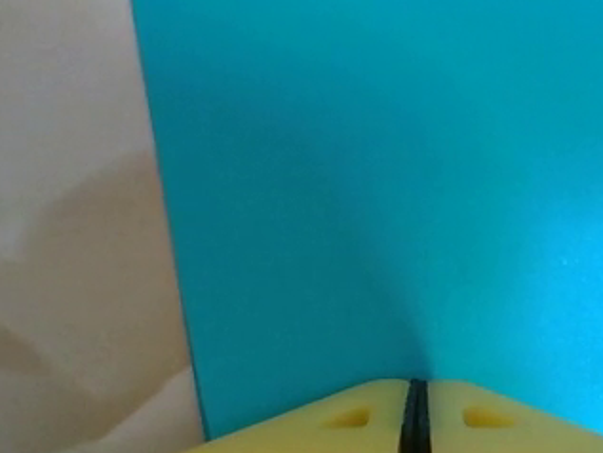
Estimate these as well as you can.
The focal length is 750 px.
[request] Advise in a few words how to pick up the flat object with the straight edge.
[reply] Grip it gently by an exposed edge.
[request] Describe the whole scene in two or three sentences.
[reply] A flat, smooth teal-blue object with a straight left edge fills most of the view, resting beside or on a beige surface. Yellow gripper fingers with a dark strip between them reach in from the bottom. Soft shadows fall across both surfaces, and the blue looks brighter towards the right.
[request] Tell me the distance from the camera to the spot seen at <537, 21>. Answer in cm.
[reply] 8.6 cm.
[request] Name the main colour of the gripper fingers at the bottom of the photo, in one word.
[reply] Yellow
